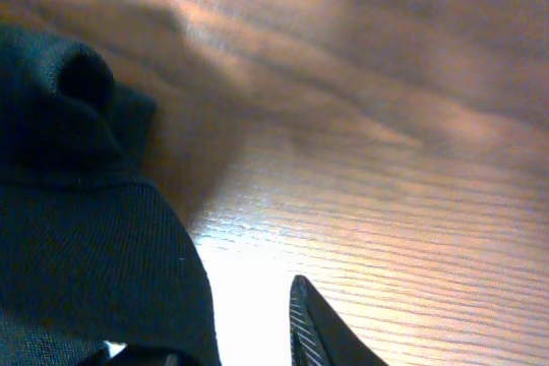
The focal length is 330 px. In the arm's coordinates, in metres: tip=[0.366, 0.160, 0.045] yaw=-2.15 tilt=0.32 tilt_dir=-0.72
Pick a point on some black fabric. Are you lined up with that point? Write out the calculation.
Black fabric: at (17, 97)
Going straight down, the gripper lands at: (242, 245)
Error right in the image ≈ -0.075 m
Error up in the image ≈ 0.060 m
Image right, in the arm's axes = (cos(yaw), sin(yaw)) = (cos(-2.15), sin(-2.15)) = (-0.547, -0.837)
Image up, in the arm's axes = (-sin(yaw), cos(yaw)) = (0.837, -0.547)
Move = error right * image right + error up * image up = -0.075 * (-0.547, -0.837) + 0.060 * (0.837, -0.547) = (0.091, 0.030) m
Goal = tip + move = (0.366, 0.160) + (0.091, 0.030) = (0.457, 0.190) m
Length of the move = sqrt(0.091^2 + 0.030^2) = 0.096 m
Lined up (within 0.02 m)? 0.096 >= 0.02, so no
